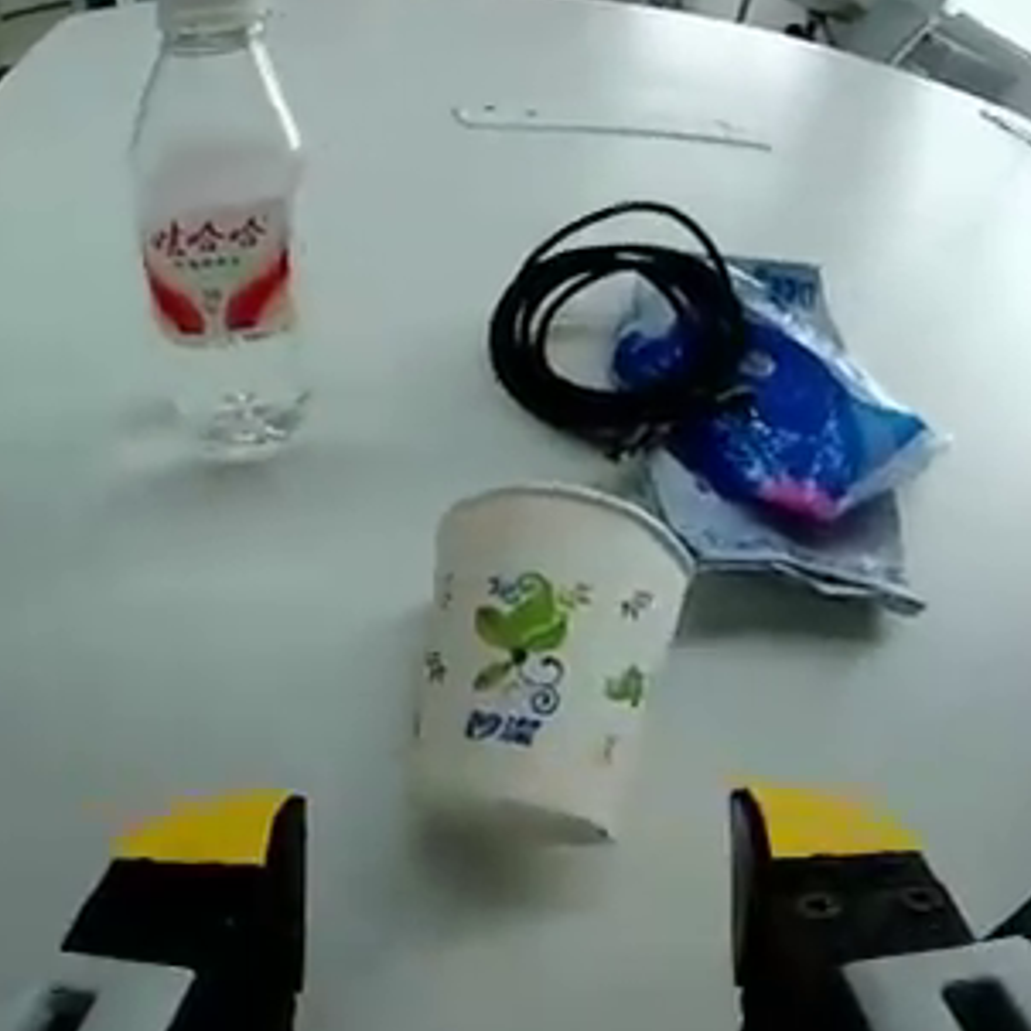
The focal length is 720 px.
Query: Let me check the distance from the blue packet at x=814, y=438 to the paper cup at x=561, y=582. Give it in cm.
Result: Approximately 15.4 cm
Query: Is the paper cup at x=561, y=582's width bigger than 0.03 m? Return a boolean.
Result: True
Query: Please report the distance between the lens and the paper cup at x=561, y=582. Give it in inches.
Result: Approximately 6.7 in
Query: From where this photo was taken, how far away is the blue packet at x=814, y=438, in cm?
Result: Approximately 27.2 cm
